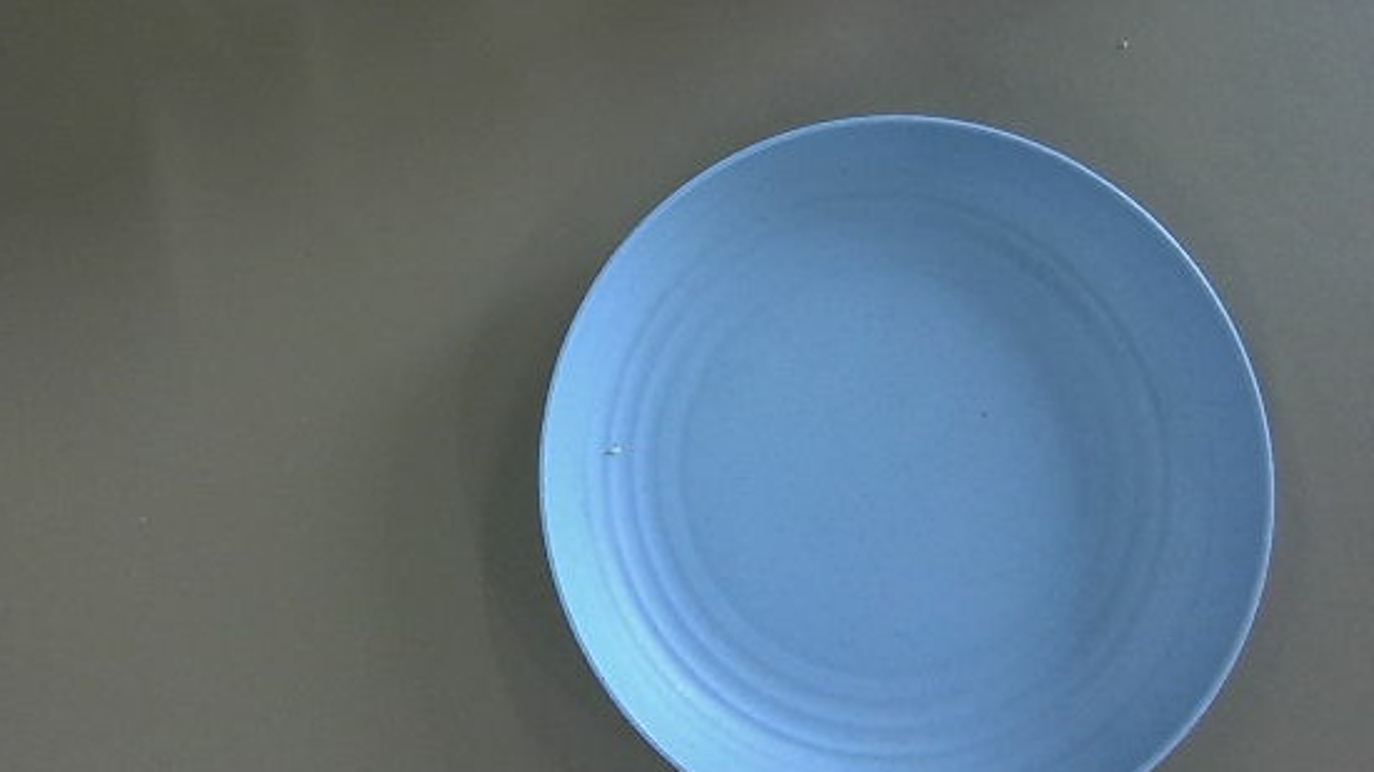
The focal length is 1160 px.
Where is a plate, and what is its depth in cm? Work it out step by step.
Position in the image: (910, 475)
Edges: (543, 487), (1272, 487)
Size in the image = 1272 - 543 = 729 px
Physical size ≈ 22.7 cm
Depth = focal length · physical size / size in the image = 1160 · 22.7 / 729 = 36.1 cm
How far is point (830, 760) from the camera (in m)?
0.365
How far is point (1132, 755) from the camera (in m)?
0.354
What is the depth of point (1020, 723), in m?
0.365
